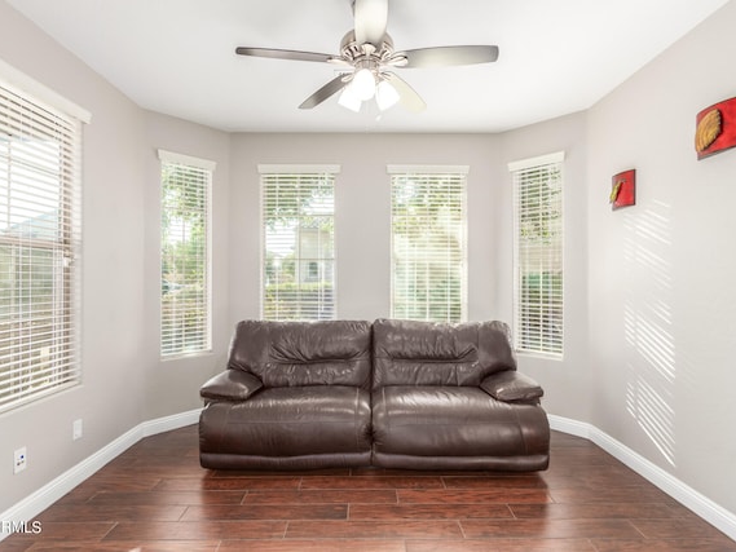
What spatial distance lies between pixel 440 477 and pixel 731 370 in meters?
1.78

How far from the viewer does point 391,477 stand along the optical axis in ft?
9.25

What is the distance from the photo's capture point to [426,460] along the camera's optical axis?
2.81 metres

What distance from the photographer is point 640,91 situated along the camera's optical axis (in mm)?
3006

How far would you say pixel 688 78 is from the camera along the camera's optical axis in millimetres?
2556

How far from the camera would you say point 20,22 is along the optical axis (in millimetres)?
2340

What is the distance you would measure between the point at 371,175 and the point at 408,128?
0.57m

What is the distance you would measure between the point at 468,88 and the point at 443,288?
1.92 m

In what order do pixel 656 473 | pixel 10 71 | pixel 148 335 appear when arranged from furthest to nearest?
pixel 148 335, pixel 656 473, pixel 10 71

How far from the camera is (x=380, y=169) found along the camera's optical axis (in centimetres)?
429

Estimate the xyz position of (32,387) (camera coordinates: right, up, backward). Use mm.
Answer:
(-2005, -665, -2484)

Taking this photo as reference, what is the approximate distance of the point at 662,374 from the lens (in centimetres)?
275

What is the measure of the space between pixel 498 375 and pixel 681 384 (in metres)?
1.16

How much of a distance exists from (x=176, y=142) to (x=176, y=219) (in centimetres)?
71

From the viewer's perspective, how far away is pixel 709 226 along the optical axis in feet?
7.80

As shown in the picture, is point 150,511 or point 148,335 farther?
point 148,335

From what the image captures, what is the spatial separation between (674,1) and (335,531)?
11.0 feet

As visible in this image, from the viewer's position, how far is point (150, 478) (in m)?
2.82

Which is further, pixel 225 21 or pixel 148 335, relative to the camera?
pixel 148 335

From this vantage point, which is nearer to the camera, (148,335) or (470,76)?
(470,76)

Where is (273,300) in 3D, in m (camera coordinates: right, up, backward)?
(-0.98, -0.25, -4.31)

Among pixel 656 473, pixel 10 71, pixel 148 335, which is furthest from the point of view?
pixel 148 335

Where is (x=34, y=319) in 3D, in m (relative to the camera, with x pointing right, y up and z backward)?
(-2.02, -0.27, -2.51)
